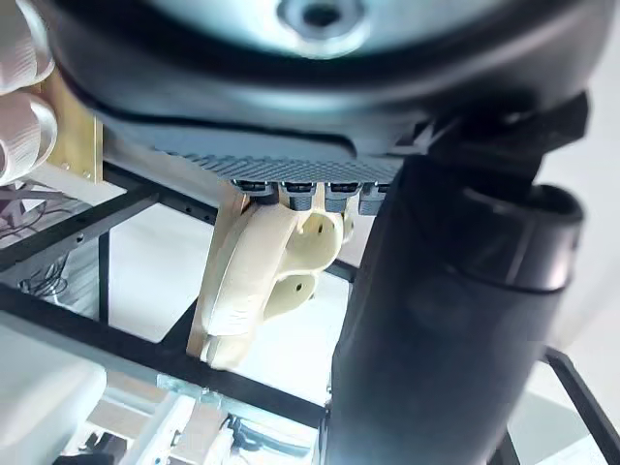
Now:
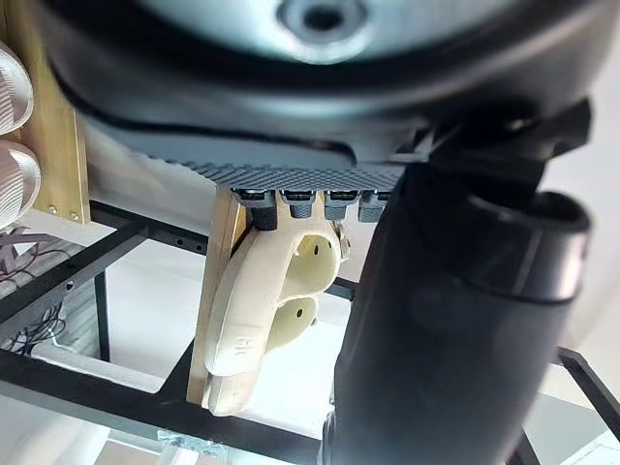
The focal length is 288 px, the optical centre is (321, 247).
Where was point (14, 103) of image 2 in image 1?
[37, 55]
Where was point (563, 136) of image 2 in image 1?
on the gripper
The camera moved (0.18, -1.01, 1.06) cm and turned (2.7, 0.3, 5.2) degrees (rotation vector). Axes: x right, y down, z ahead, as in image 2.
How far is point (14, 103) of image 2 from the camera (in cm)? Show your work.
In image 1: (37, 55)
Lens distortion: too large to triangulate
Depth: about 28.8 cm
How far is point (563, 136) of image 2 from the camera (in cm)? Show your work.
In image 1: it moves with the camera, so can't triangulate
Depth: about 5.0 cm
